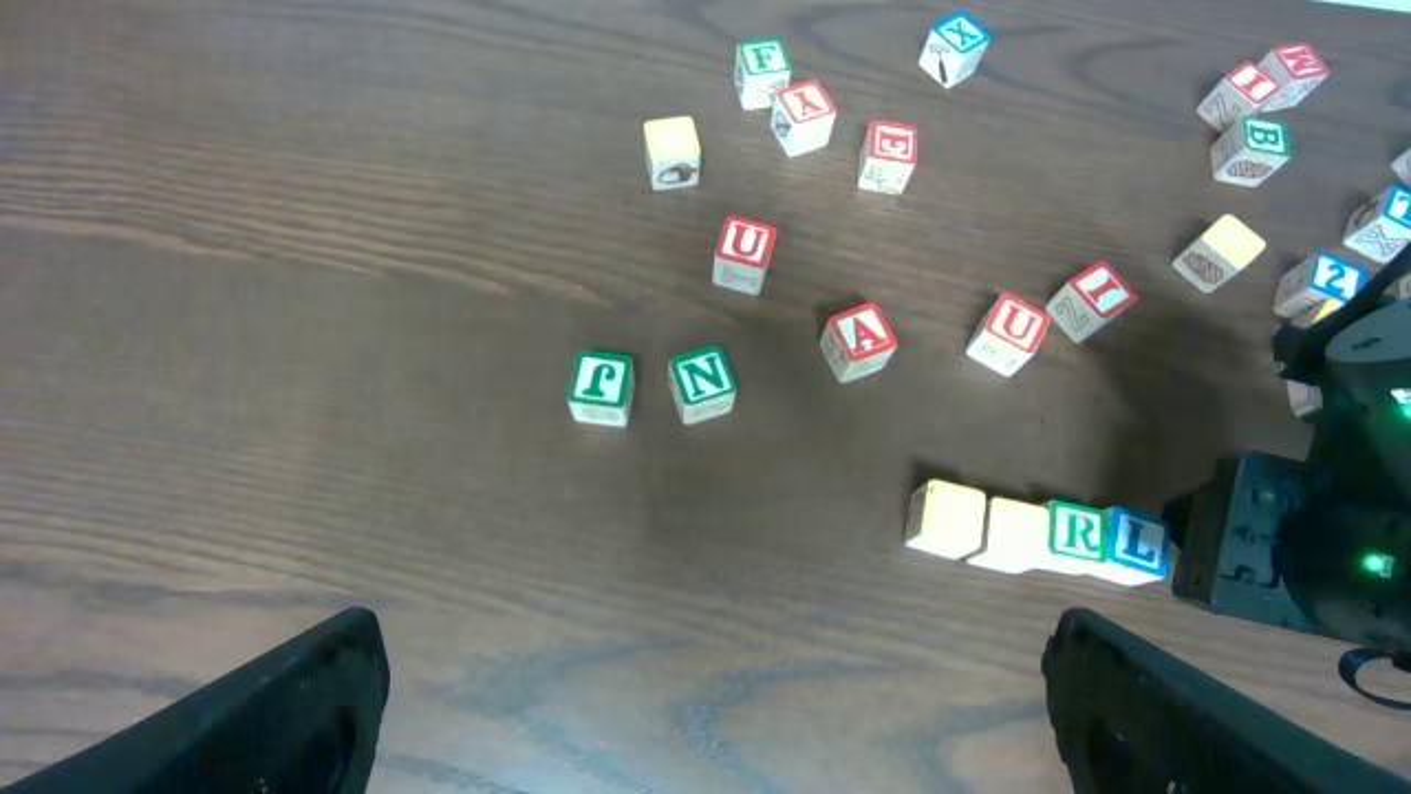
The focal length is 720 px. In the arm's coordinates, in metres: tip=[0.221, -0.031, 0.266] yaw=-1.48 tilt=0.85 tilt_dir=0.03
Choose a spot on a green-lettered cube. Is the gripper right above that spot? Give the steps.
Green-lettered cube: pixel (600, 389)
Spot straight below the gripper: (669, 683)
Error right in the image ≈ -0.039 m
Error up in the image ≈ 0.141 m
Image right, in the arm's axes = (cos(yaw), sin(yaw)) = (cos(-1.48), sin(-1.48)) = (0.091, -0.996)
Image up, in the arm's axes = (-sin(yaw), cos(yaw)) = (0.996, 0.091)
Move = error right × image right + error up × image up = -0.039 × (0.091, -0.996) + 0.141 × (0.996, 0.091) = (0.137, 0.052) m
New position = tip + move = (0.221, -0.031) + (0.137, 0.052) = (0.358, 0.021) m
Distance to move = √(0.137² + 0.052²) = 0.147 m
Lined up (within 0.02 m)? 0.147 ≥ 0.02, so no
